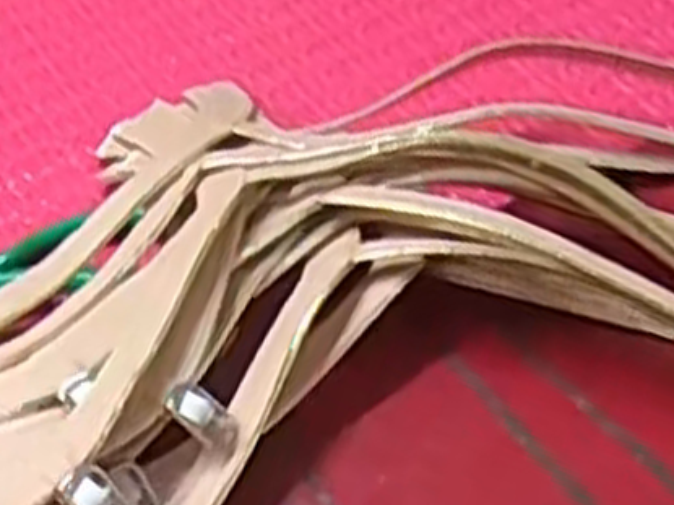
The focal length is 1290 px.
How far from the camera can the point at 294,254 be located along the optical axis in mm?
416

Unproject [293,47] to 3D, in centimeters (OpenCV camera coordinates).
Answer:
(-1.9, -8.6, 55.2)

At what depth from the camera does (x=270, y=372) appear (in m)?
0.38

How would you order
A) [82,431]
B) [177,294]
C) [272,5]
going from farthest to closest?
[272,5], [177,294], [82,431]

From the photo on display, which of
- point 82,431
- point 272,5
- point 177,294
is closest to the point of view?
point 82,431

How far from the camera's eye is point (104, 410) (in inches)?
14.03

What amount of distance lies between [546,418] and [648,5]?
240mm

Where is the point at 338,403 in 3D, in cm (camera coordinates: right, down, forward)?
(0.1, 4.6, 38.9)

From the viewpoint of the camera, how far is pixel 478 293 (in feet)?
1.38

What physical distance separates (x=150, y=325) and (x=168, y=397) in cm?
2.4

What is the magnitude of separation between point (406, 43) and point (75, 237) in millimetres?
180

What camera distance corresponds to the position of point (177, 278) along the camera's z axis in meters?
0.40

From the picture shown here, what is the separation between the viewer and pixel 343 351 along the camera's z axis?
397 mm

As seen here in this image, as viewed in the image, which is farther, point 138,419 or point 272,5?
point 272,5

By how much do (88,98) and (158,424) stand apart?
210 millimetres

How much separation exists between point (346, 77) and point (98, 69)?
0.11 metres

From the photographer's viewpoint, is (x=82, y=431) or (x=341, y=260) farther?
(x=341, y=260)

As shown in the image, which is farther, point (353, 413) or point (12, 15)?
point (12, 15)

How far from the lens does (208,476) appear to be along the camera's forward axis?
1.191 ft

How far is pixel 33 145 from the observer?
1.685ft

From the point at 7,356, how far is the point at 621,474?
0.19m

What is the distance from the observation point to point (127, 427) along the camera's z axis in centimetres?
35.7

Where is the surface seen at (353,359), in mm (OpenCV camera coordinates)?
(5, 33, 398)
